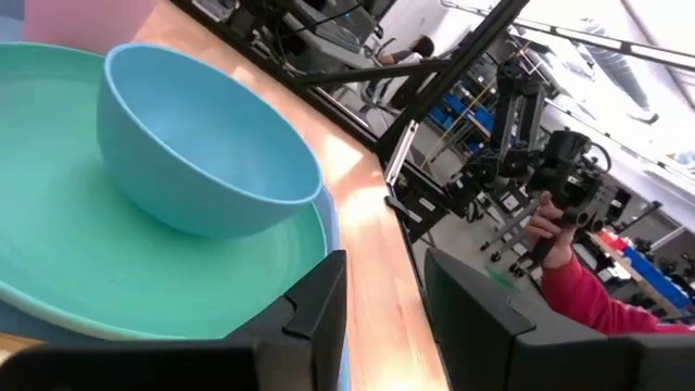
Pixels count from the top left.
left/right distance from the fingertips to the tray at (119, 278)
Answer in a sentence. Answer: The sideways correction needed to align the end effector with the tray at (119, 278) is 5.4 inches left.
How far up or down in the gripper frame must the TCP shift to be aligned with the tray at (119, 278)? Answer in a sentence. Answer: The gripper's vertical error to the tray at (119, 278), expressed in its own frame, is 2.0 inches down.
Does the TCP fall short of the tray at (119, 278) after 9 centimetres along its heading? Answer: No
